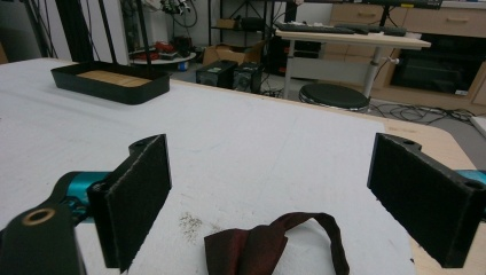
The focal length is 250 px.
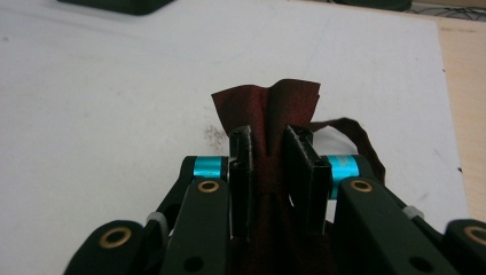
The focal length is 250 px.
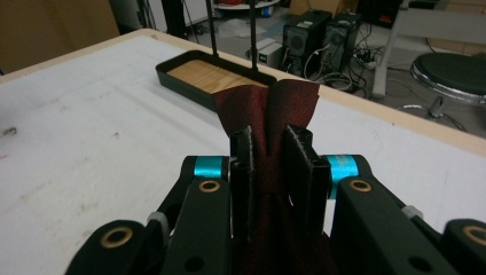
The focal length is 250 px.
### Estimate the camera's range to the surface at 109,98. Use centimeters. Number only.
41.0

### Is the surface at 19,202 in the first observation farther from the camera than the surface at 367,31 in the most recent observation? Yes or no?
No

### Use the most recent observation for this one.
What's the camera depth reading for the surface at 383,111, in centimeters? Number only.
39.2

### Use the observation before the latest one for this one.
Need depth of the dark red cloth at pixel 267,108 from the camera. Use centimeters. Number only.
13.9

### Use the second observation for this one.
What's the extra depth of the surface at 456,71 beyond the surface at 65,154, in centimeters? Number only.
6.4

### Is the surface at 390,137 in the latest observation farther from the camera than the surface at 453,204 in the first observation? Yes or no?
Yes

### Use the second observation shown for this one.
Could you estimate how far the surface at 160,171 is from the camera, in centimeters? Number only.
16.9

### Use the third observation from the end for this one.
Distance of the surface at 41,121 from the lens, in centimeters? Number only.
33.4

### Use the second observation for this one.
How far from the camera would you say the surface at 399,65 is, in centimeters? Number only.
24.8

